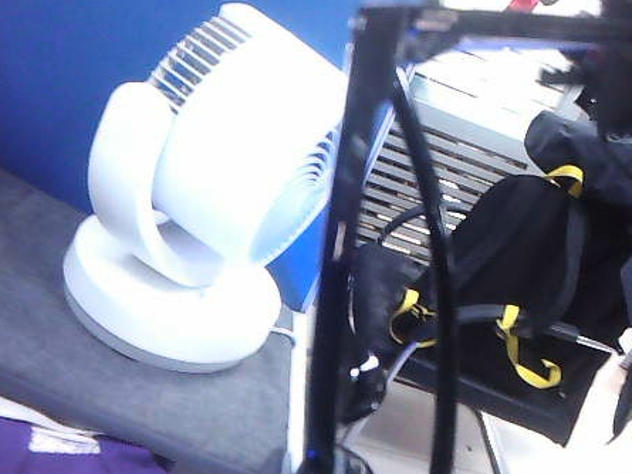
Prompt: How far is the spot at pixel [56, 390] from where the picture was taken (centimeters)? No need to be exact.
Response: 51 centimeters from the camera.

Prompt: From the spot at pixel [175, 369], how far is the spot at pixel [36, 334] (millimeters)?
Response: Roughly 117 millimeters.

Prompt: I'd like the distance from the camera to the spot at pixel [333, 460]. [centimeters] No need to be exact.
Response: The depth is 9 centimeters.

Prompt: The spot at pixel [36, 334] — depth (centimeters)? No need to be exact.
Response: It's about 54 centimeters away.

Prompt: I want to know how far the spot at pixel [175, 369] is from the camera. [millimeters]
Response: Somewhere near 592 millimeters.

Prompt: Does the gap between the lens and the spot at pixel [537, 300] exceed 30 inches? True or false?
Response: true

